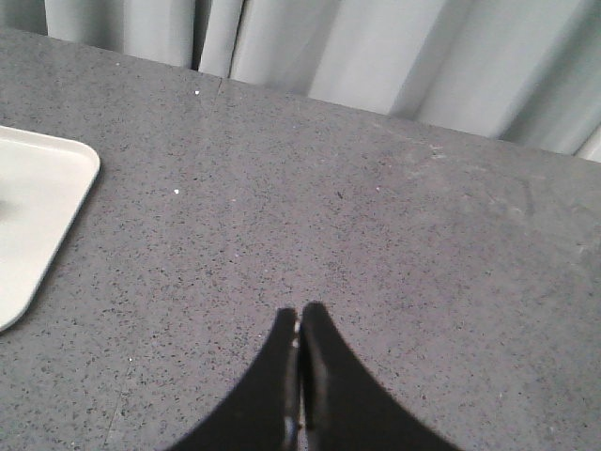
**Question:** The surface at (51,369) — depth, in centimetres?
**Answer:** 33.2 centimetres

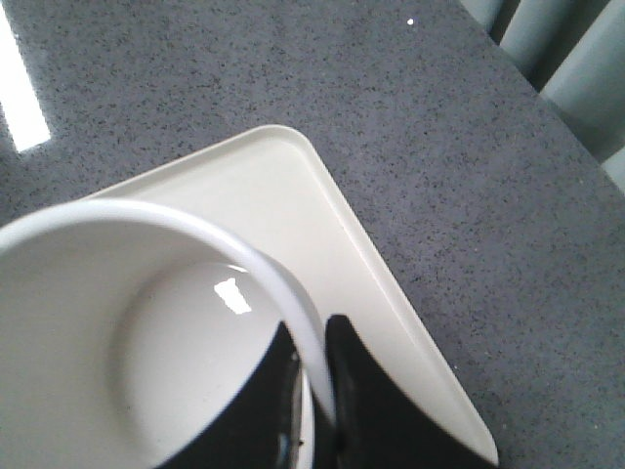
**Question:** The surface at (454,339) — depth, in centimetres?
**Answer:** 33.9 centimetres

